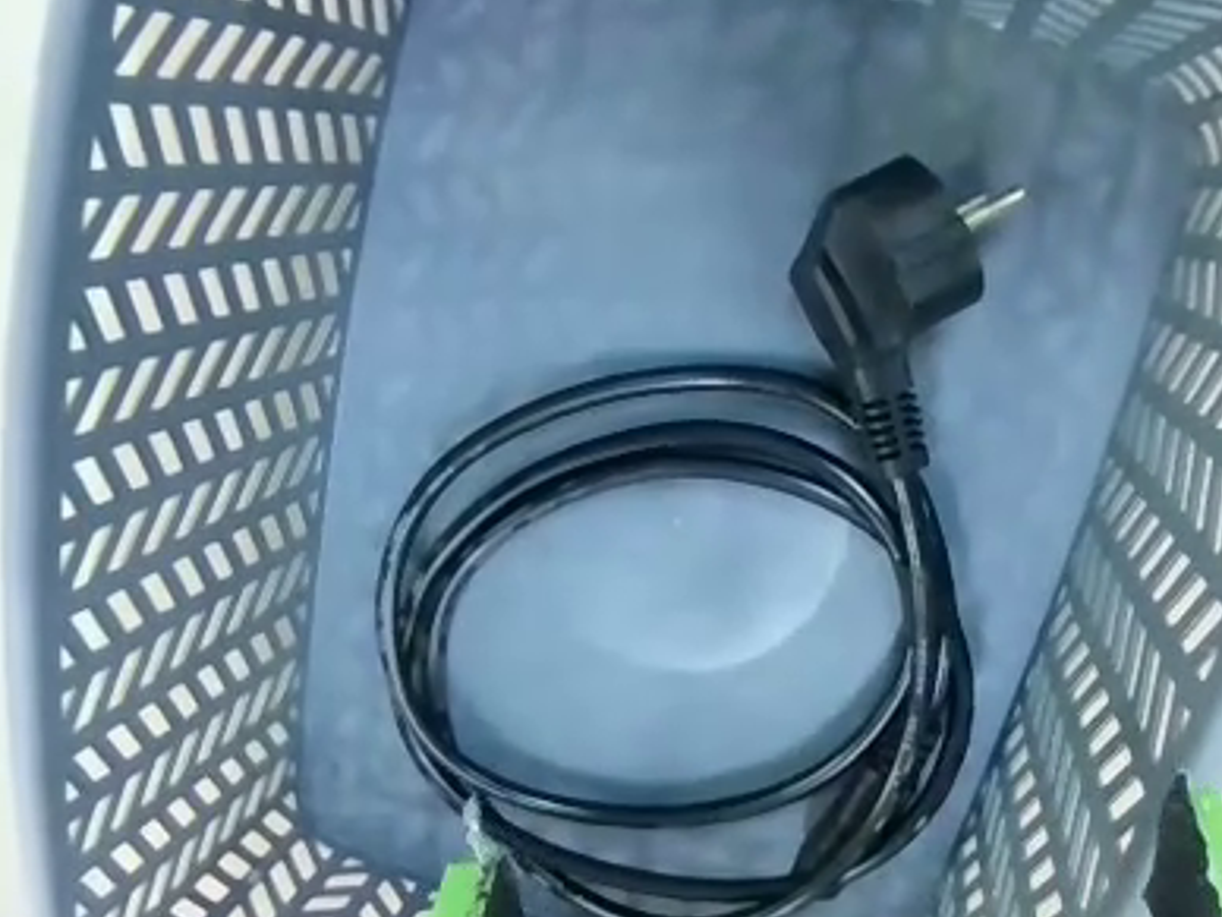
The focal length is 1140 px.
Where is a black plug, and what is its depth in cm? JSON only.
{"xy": [889, 266], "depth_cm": 23.1}
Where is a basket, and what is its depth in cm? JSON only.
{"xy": [237, 247], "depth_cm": 23.7}
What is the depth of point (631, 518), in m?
0.303
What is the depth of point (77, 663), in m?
0.227
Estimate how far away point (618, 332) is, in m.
0.286
